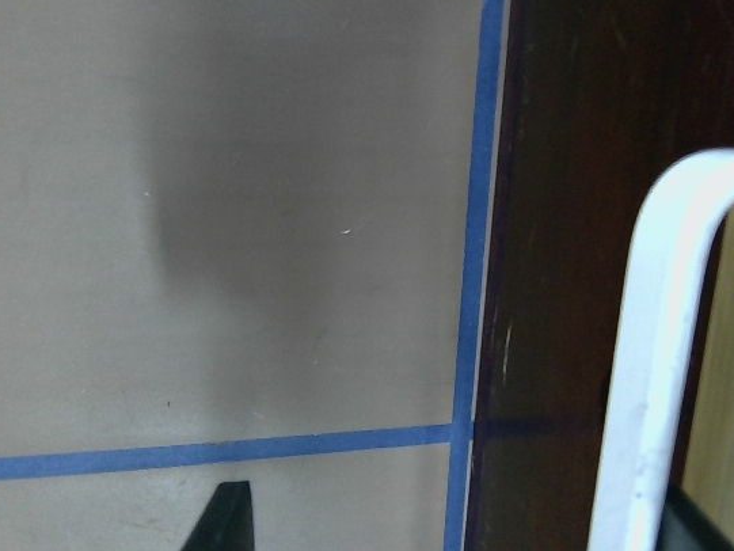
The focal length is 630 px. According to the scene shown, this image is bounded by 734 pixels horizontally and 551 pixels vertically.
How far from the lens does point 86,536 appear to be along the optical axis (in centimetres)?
26.9

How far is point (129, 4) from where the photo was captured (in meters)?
0.236

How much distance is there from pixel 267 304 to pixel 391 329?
0.184ft

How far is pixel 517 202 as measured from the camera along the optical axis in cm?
26.1

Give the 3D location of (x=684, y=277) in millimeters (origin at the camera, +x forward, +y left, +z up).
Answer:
(131, -67, 0)

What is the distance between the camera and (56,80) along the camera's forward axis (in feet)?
0.776

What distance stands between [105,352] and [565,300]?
0.190 metres

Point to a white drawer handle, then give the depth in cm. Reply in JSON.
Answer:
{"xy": [647, 376], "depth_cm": 13.3}

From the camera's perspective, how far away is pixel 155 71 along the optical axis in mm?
243

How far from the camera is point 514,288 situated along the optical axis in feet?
0.875

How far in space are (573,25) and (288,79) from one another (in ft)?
0.362

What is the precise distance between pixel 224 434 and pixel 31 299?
0.095 m

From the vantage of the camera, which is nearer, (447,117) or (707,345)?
(707,345)

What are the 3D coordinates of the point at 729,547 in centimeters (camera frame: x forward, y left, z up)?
(11.3, -6.7, -5.0)

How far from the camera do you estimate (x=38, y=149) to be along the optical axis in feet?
0.786

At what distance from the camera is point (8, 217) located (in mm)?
242

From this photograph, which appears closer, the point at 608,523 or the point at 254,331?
the point at 608,523

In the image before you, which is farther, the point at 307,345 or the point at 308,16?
the point at 307,345
